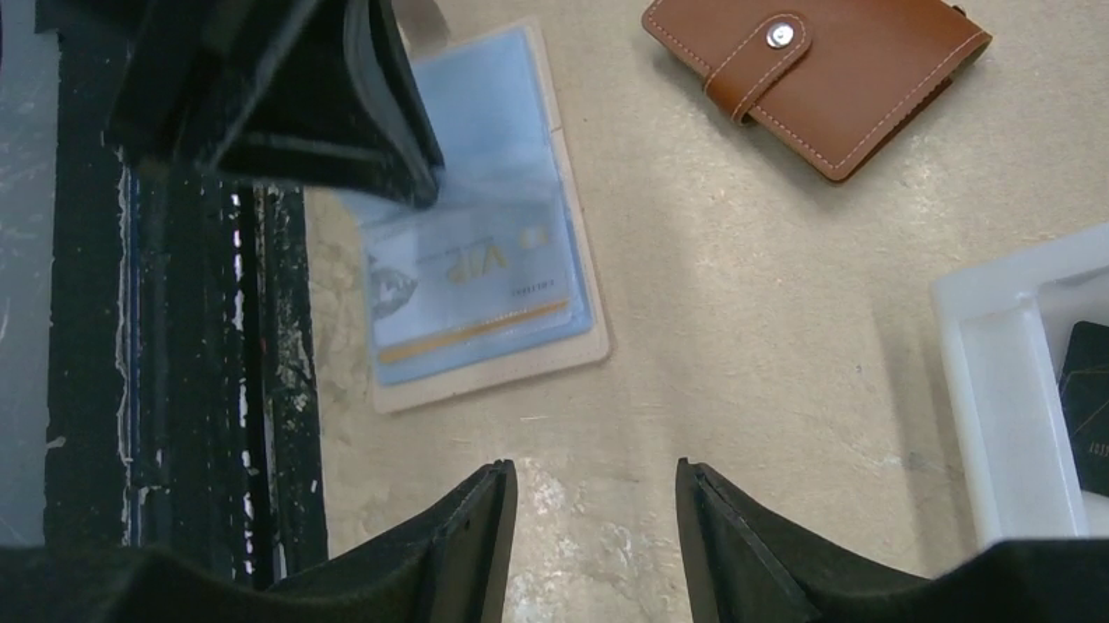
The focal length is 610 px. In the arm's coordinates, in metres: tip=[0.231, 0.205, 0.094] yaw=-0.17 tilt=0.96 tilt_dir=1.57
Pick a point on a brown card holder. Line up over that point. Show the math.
Brown card holder: pixel (825, 69)
Spot straight below the gripper: (650, 441)
Gap right in the picture: about 0.067 m
Gap up in the picture: about 0.132 m
Picture right, in the arm's axes = (cos(yaw), sin(yaw)) = (cos(-0.17), sin(-0.17)) = (0.986, -0.169)
Picture up, in the arm's axes = (-sin(yaw), cos(yaw)) = (0.169, 0.986)
Move = gap right * picture right + gap up * picture up = 0.067 * (0.986, -0.169) + 0.132 * (0.169, 0.986) = (0.088, 0.119) m
Goal = tip + move = (0.231, 0.205) + (0.088, 0.119) = (0.319, 0.324) m
Distance to move = sqrt(0.088^2 + 0.119^2) = 0.148 m
Lined up already (within 0.02 m)? 0.148 >= 0.02, so no
